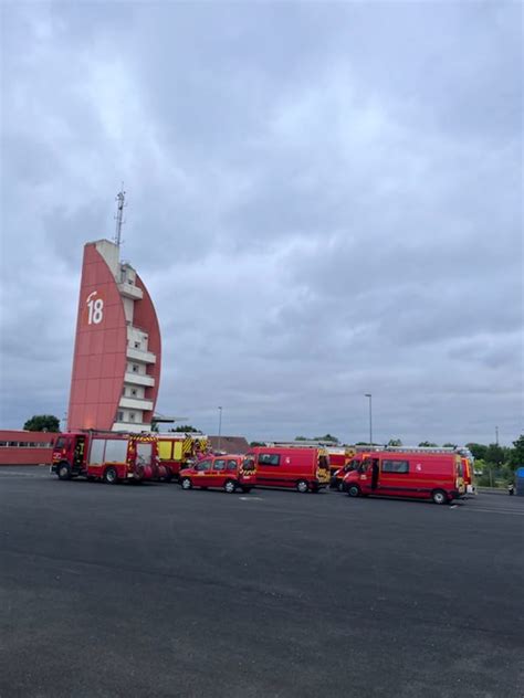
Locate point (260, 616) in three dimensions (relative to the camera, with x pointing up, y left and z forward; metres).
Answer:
(-3.26, 0.02, 6.63)

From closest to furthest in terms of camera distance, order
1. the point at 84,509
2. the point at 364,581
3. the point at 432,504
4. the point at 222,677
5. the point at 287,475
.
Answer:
the point at 222,677 < the point at 364,581 < the point at 84,509 < the point at 432,504 < the point at 287,475

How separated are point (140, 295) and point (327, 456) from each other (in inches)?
1481

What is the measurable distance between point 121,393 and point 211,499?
3735 cm

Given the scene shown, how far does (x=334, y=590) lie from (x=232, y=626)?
225 cm

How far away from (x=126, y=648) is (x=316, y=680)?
1922 mm

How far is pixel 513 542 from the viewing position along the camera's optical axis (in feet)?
43.4

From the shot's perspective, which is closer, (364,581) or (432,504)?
(364,581)

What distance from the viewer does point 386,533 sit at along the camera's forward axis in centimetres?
1376

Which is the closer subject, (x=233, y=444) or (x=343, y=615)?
(x=343, y=615)

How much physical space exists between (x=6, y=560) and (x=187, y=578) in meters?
3.21

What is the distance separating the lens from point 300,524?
14875 mm

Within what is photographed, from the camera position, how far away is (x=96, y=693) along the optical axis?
14.8 ft

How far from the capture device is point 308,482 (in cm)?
3025

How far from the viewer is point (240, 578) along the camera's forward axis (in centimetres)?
845

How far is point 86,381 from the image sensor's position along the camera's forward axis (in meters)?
60.0

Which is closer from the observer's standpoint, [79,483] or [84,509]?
[84,509]

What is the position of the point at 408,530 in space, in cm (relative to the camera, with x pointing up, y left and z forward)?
(-487, -392, 1459)

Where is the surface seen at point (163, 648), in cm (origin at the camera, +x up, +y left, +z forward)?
(-301, 99, 547)

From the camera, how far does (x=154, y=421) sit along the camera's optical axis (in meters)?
72.0

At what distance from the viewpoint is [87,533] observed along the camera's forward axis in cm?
1196

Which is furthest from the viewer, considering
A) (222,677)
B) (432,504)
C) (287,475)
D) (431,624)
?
(287,475)

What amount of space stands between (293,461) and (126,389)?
32.9m
